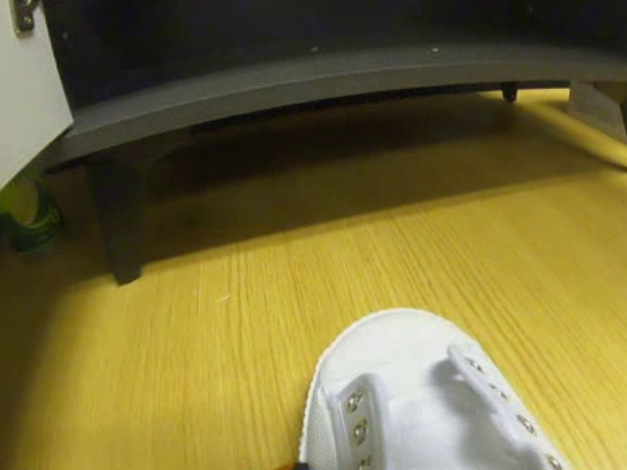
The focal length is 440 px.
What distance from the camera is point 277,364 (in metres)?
0.215

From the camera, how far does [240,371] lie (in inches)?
8.46

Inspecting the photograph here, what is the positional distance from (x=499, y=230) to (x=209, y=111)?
0.696 ft

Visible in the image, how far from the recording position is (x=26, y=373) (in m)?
0.226

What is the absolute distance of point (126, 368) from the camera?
22.4 centimetres

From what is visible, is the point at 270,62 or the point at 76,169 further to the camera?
the point at 76,169

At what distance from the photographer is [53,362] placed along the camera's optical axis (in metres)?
0.233

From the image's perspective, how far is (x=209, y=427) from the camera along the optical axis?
18.6cm

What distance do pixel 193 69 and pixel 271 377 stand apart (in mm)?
260

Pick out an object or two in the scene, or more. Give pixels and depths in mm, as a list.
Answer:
- cabinet [331, 59]: 258 mm

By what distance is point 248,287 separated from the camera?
0.889ft

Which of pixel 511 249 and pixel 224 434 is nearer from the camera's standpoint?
pixel 224 434

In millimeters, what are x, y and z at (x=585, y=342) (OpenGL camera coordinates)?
(147, -65, -193)

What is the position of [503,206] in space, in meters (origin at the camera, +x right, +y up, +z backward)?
(0.147, 0.027, -0.311)

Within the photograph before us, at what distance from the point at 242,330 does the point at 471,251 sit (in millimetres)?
158

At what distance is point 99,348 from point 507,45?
0.385 m

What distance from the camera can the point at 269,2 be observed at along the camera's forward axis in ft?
1.370

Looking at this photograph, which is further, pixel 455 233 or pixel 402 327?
pixel 455 233
